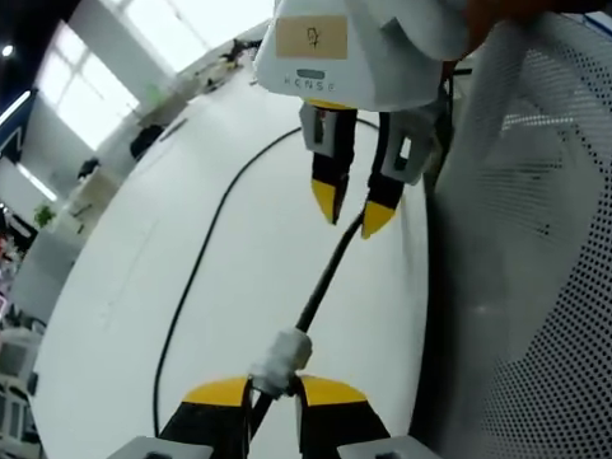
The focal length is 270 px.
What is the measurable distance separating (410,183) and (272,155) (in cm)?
38.0

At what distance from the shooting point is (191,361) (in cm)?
28.8

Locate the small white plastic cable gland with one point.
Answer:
(279, 357)

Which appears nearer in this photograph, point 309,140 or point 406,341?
point 309,140

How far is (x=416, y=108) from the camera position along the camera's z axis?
12.1cm

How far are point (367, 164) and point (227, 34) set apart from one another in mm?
2285

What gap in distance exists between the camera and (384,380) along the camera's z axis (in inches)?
7.76

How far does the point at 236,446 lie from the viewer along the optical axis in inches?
2.10

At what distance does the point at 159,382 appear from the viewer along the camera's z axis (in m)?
0.284

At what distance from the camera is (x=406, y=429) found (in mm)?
163

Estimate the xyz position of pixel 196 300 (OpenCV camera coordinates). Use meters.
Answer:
(-0.154, 0.100, 0.350)

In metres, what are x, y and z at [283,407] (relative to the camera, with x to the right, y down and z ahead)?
(-0.017, 0.167, 0.214)

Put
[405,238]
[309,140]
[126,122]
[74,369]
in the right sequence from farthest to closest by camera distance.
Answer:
[126,122]
[74,369]
[405,238]
[309,140]

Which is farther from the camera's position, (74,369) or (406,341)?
(74,369)

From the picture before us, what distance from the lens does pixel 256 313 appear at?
0.296 m

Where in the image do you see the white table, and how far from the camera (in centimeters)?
(103, 305), 47.0 centimeters

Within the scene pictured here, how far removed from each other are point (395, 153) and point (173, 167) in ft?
2.549

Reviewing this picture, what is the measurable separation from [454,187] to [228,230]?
32.6 cm

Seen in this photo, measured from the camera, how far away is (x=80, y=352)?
411mm
